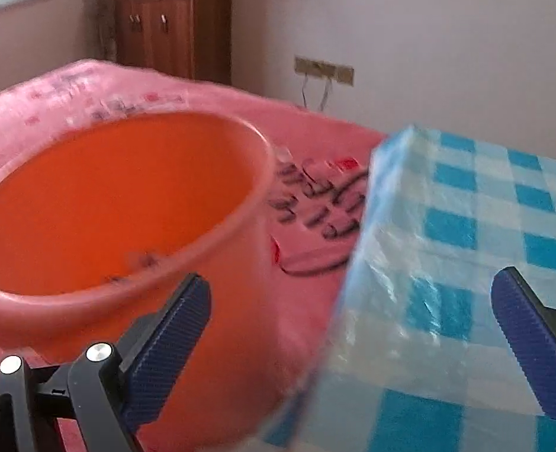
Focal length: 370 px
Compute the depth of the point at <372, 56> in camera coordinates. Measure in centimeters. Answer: 150.4 cm.
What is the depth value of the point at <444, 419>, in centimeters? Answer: 19.5 cm.
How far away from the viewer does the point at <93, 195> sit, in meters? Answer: 0.280 m.
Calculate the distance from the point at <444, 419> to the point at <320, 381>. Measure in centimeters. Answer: 8.6 cm.
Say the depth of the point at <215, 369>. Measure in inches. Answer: 7.7 in.
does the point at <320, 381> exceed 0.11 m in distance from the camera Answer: Yes.
